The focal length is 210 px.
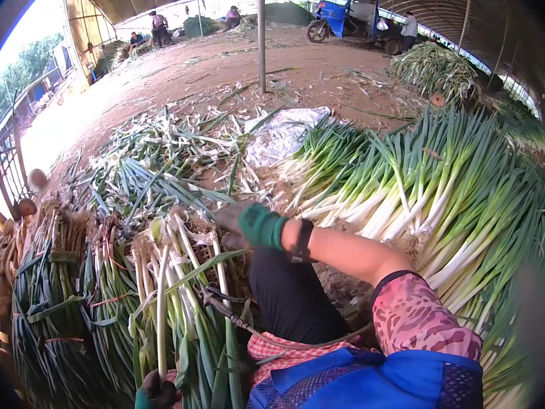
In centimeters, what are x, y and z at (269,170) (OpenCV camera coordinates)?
(-1.9, -19.0, 117.9)

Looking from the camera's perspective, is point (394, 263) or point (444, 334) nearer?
point (444, 334)

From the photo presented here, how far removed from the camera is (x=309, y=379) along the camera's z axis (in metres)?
0.232

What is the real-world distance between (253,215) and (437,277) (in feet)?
1.947

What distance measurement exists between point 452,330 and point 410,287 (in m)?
0.111

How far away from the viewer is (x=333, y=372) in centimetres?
22.4

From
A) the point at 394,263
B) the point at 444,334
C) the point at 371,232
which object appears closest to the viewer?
the point at 444,334

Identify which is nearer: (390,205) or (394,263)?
(394,263)

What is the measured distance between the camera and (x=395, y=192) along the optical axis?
2.311 ft

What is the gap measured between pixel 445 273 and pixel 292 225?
551mm

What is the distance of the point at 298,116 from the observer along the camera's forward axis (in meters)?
1.523

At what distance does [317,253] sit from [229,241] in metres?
0.187

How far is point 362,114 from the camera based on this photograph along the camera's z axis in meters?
1.583

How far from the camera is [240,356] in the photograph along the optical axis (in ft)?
1.448

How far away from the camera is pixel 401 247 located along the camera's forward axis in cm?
52.2

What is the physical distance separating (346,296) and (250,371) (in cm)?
50.1

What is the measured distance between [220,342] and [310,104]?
5.739 ft

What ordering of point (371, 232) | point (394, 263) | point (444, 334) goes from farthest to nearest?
point (371, 232) > point (394, 263) > point (444, 334)

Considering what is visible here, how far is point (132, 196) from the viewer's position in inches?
40.78

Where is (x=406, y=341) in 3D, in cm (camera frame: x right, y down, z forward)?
(13.5, 13.9, 14.6)

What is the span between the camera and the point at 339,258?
347 mm

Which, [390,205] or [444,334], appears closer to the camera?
[444,334]

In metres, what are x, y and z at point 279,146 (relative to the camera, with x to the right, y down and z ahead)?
(0.044, -0.378, 1.327)
